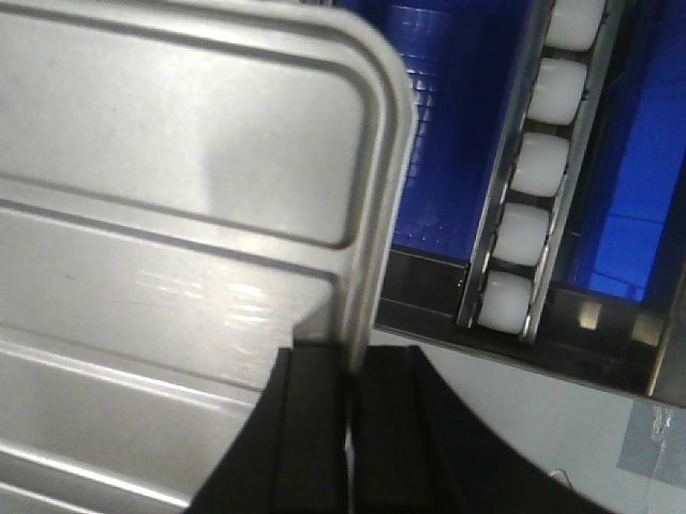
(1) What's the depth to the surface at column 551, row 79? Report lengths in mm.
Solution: 252
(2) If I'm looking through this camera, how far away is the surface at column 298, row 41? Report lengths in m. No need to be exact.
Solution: 0.11
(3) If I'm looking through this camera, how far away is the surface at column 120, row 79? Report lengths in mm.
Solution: 122
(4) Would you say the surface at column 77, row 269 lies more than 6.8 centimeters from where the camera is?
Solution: Yep.
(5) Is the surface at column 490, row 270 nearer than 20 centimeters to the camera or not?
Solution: Nope.
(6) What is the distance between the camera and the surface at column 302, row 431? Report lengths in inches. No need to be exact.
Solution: 3
